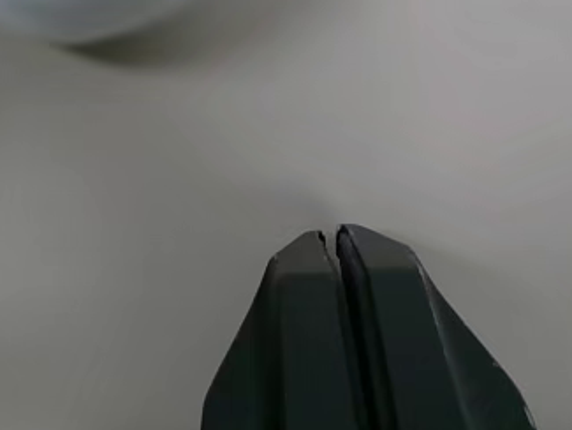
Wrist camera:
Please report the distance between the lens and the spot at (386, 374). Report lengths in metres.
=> Around 0.065 metres
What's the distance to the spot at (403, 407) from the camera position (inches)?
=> Around 2.5 inches
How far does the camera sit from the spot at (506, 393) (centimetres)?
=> Around 6.6 centimetres
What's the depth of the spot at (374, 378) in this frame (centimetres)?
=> Around 6.7 centimetres
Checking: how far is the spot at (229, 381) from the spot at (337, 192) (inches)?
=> Around 2.3 inches
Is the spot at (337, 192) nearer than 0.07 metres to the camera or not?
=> No
